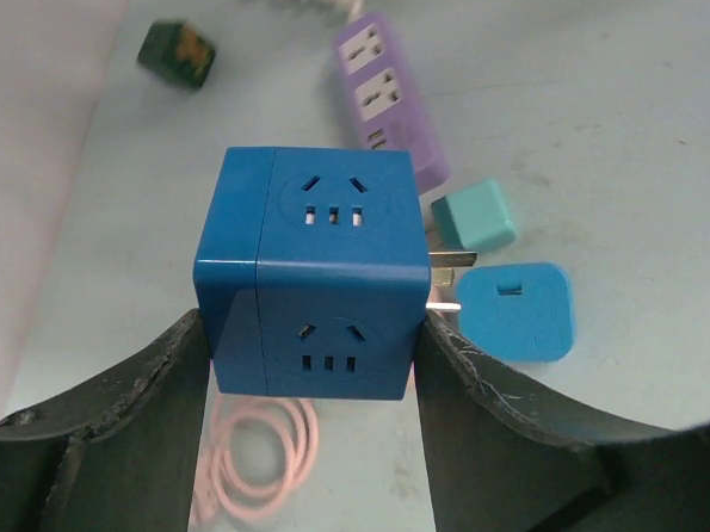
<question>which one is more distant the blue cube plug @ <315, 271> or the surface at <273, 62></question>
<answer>the surface at <273, 62></answer>
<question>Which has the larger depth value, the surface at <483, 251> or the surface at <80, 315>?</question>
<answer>the surface at <80, 315></answer>
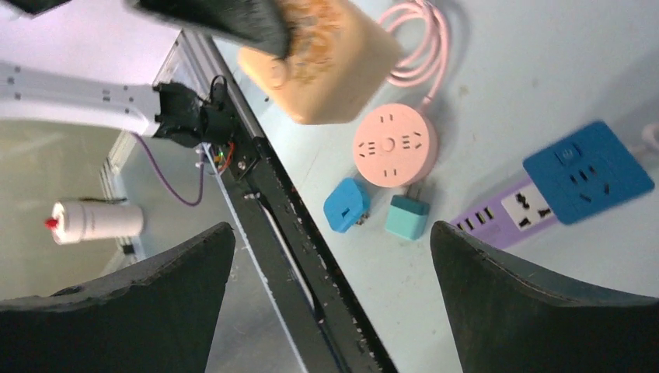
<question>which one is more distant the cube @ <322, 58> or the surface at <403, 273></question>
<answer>the surface at <403, 273></answer>
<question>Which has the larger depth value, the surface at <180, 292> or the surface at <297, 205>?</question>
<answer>the surface at <297, 205></answer>
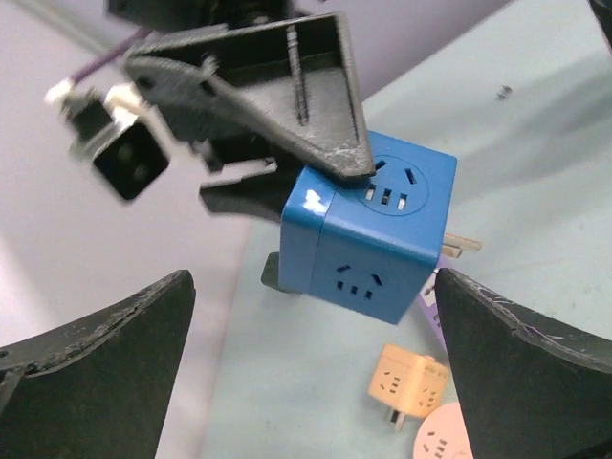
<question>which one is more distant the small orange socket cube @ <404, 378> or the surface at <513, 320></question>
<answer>the small orange socket cube @ <404, 378></answer>
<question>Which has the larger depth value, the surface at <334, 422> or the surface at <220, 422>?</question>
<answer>the surface at <220, 422></answer>
